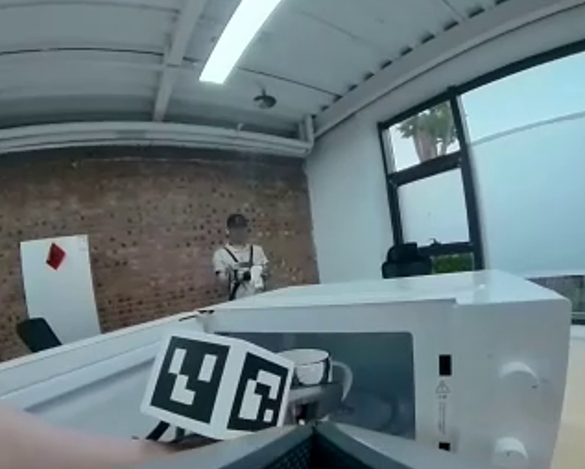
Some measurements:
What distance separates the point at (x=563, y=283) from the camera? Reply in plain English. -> Around 5.1 ft.
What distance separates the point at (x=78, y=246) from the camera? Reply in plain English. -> Around 6.3 ft.
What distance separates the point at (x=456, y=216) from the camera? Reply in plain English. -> Around 7.7 ft.
